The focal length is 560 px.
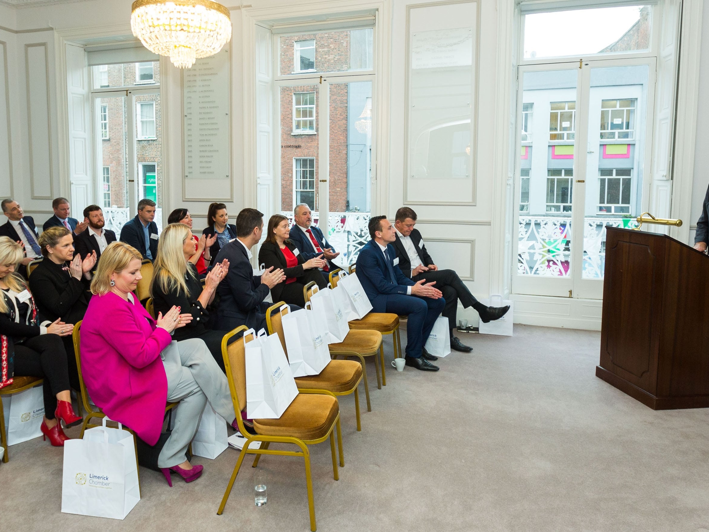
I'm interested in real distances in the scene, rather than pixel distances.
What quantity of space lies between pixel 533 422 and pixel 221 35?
10.7 feet

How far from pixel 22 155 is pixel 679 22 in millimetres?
7603

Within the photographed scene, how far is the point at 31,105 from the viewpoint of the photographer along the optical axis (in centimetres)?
696

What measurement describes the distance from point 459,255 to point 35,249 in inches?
190

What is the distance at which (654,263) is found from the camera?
155 inches

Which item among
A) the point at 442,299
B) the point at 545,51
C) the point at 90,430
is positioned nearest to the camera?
the point at 90,430

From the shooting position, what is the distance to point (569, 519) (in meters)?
2.72

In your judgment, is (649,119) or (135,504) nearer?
(135,504)

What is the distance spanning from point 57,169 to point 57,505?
18.1 ft

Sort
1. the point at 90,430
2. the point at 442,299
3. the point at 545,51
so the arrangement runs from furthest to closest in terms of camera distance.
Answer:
the point at 545,51, the point at 442,299, the point at 90,430

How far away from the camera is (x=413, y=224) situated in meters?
5.35

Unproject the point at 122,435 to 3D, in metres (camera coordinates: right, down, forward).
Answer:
(-1.03, 0.74, 2.47)

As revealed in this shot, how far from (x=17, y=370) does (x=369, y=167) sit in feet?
13.8

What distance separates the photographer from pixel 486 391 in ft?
14.0

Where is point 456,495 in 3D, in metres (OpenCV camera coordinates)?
(0.48, 1.10, 2.87)

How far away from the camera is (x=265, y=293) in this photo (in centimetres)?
373

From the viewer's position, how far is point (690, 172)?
5.24 metres

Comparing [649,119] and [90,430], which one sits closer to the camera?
[90,430]

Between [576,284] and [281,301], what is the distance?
325 centimetres

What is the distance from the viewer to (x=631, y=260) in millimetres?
4179

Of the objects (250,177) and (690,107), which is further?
(250,177)

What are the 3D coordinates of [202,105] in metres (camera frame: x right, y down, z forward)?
(-1.83, -1.92, 6.48)

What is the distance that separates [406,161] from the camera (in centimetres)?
596
